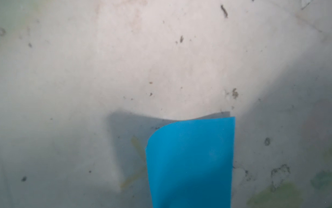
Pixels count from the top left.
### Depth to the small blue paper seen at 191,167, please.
9.0 centimeters

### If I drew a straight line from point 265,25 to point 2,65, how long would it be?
11.3 centimeters

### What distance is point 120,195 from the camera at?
8.2 centimeters

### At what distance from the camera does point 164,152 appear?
8.6 centimeters

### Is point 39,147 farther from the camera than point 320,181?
no

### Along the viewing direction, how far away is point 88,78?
7.4 centimeters

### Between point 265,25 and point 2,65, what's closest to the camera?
point 2,65

